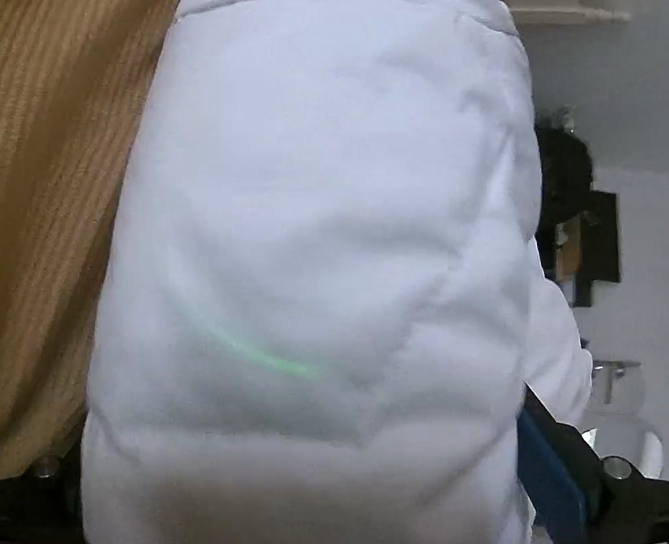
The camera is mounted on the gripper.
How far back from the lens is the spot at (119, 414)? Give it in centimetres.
About 7.7 centimetres.

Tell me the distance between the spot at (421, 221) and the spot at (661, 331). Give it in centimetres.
About 218.1 centimetres.

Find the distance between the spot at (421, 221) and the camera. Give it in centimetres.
About 8.4 centimetres.

